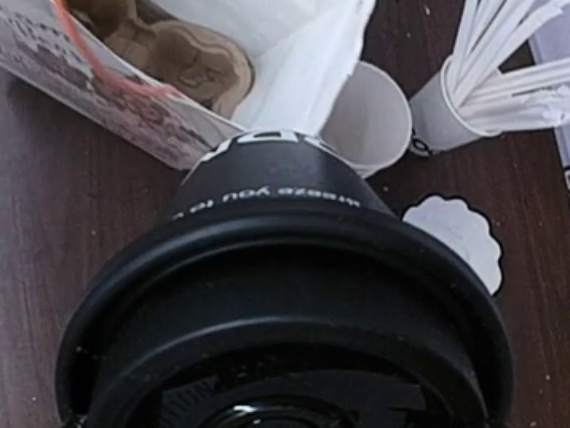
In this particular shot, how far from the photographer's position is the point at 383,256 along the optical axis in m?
0.085

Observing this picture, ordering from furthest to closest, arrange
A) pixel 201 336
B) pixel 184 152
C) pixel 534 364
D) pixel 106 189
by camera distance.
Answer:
pixel 534 364
pixel 106 189
pixel 184 152
pixel 201 336

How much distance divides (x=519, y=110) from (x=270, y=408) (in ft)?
1.248

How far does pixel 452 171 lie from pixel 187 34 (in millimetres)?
333

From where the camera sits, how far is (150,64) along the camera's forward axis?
0.454 m

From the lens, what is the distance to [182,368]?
0.076 meters

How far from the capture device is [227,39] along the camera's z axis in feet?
1.427

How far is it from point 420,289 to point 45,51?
33.2cm

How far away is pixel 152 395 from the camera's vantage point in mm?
79

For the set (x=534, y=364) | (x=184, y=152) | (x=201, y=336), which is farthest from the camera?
(x=534, y=364)

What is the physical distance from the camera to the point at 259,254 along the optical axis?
85 mm

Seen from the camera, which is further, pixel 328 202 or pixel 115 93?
pixel 115 93

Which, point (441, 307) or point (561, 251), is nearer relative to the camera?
point (441, 307)

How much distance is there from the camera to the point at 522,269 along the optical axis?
0.601 meters

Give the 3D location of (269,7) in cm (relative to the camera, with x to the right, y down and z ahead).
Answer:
(-1.2, -15.2, 38.0)

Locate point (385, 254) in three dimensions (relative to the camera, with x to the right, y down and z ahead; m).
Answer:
(0.016, 0.006, 0.084)

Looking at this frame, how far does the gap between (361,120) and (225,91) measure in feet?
0.378

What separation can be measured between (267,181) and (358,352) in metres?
0.042

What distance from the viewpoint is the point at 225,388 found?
80 mm

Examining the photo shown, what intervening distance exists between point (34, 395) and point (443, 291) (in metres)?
0.422

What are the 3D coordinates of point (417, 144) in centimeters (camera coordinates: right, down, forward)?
(14.0, -7.2, 55.6)

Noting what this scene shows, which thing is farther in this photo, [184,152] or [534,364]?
[534,364]

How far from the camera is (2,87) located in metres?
0.447
